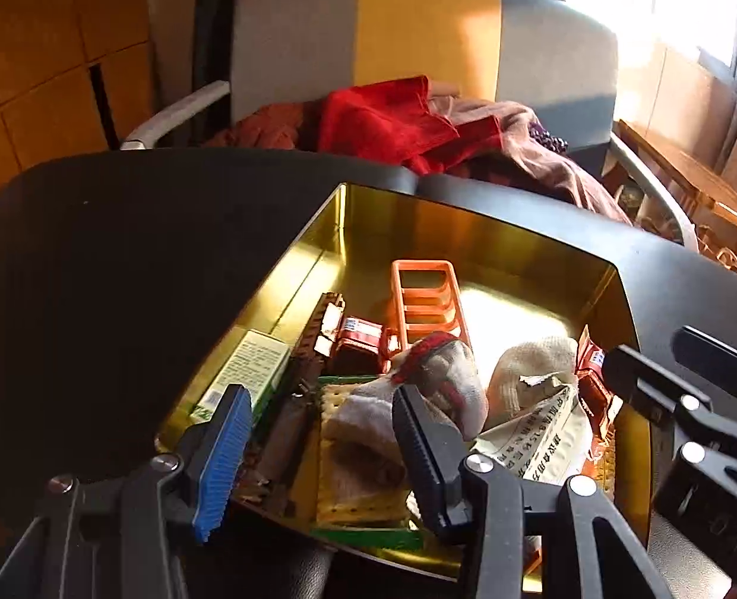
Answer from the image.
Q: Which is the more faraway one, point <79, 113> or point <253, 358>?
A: Point <79, 113>
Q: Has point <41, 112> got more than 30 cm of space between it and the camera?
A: Yes
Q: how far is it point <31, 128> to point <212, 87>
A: Approximately 57 cm
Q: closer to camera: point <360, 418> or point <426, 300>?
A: Point <360, 418>
